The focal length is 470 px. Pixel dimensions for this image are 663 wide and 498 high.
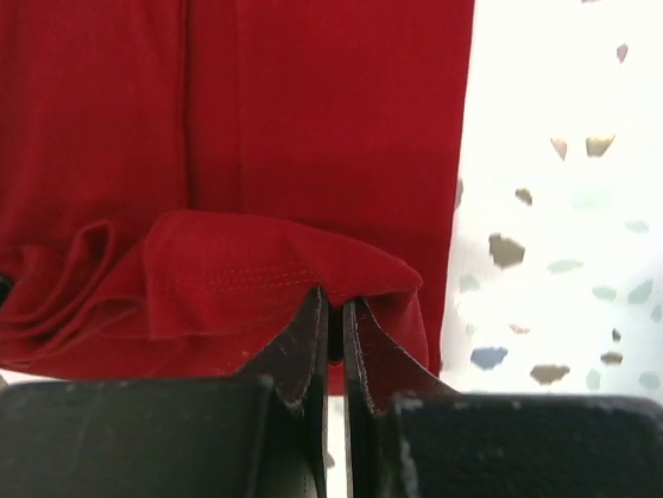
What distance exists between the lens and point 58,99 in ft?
0.787

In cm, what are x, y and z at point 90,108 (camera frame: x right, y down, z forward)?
(-12.3, -7.2, 23.8)

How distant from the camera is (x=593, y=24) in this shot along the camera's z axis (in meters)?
0.207

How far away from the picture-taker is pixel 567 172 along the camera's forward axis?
0.723ft

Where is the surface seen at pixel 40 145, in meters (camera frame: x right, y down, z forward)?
(-0.153, -0.054, 0.246)

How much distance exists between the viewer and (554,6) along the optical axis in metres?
0.208

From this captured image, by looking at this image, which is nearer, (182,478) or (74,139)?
(182,478)

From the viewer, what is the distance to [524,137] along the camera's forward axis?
220mm

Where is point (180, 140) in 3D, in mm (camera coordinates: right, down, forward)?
(-76, -54, 235)

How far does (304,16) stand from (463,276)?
0.148 m

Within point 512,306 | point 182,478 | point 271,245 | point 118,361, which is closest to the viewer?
point 182,478

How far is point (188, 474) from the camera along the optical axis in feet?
0.099

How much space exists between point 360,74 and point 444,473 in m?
0.212

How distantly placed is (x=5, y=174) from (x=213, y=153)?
118 millimetres

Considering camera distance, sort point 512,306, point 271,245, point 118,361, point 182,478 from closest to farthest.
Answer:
point 182,478
point 271,245
point 118,361
point 512,306

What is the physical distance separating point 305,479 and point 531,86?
21.0 centimetres

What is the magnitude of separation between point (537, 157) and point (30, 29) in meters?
0.260

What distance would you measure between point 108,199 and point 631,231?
0.263 meters

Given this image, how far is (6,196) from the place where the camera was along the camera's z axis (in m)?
0.254

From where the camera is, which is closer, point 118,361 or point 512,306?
point 118,361

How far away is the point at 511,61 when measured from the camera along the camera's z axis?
0.215 m

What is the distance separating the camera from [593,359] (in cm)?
23.5

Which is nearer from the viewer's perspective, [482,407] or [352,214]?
[482,407]
